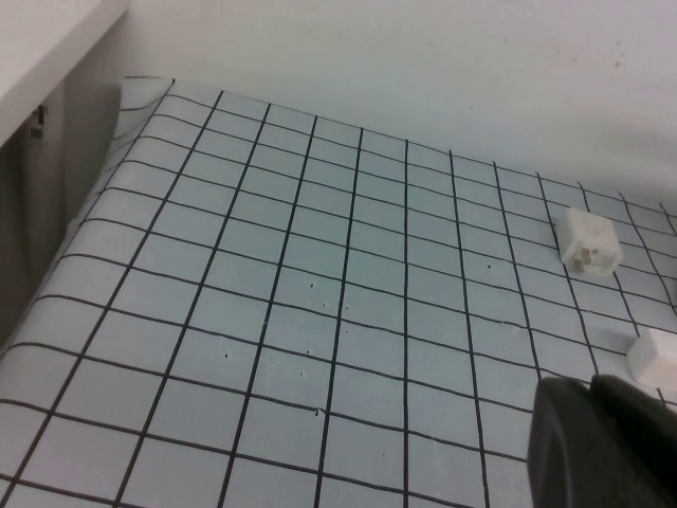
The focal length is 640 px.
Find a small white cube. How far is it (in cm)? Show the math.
Location: (656, 355)
Edge pixels: (651, 329), (651, 386)
Apparent span = 386 - 329 = 57 px
Physical span: about 4.4 cm
Depth = focal length * physical span / apparent span = 640 * 4.4 / 57 = 49.4 cm
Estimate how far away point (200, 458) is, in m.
0.350
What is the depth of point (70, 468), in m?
0.328
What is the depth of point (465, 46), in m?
0.648
